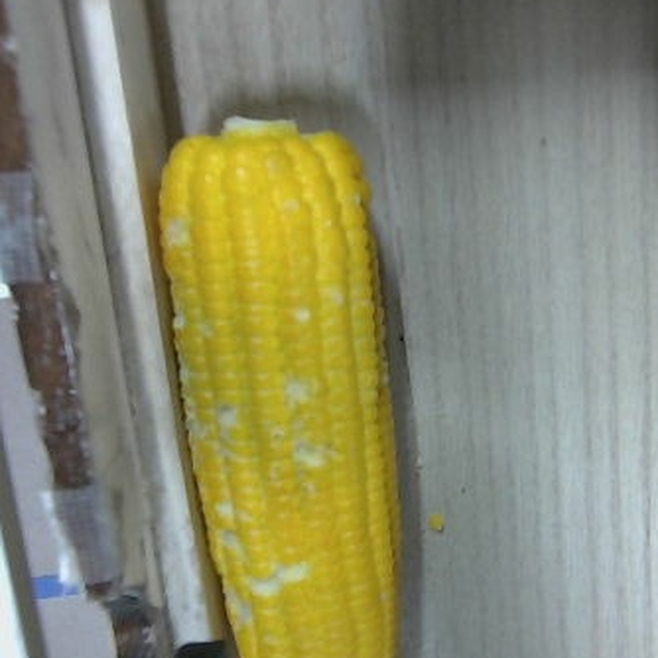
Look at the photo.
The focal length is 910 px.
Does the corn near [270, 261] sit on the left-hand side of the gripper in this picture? Yes
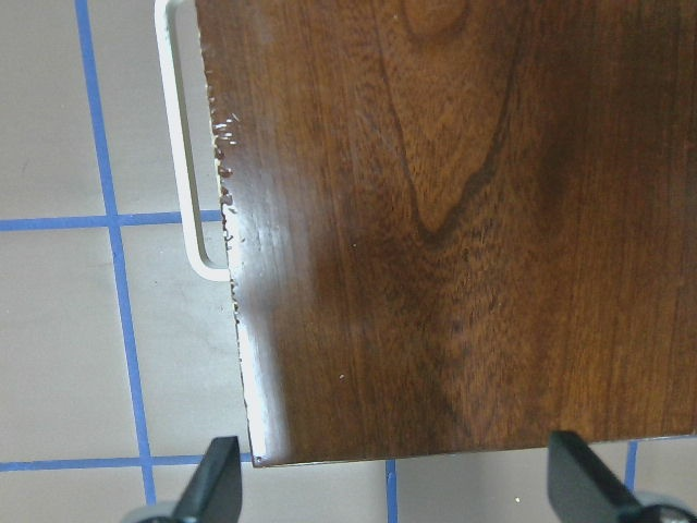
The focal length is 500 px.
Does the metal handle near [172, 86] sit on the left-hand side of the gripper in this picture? Yes
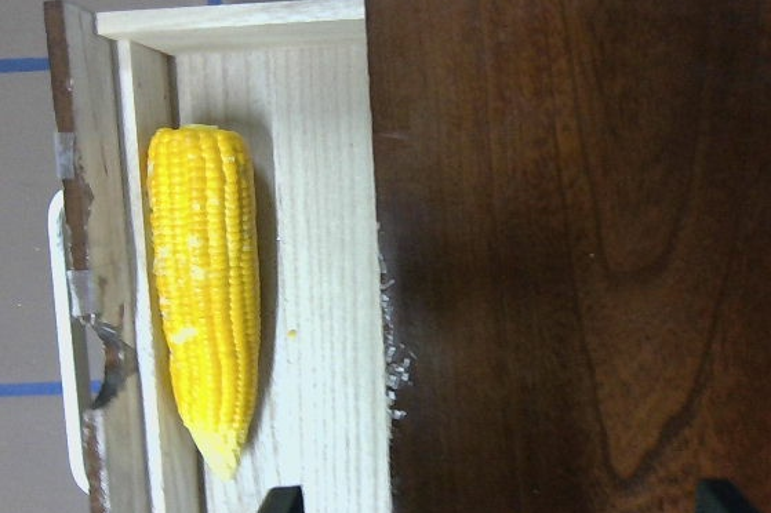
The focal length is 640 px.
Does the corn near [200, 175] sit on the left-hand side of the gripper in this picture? Yes
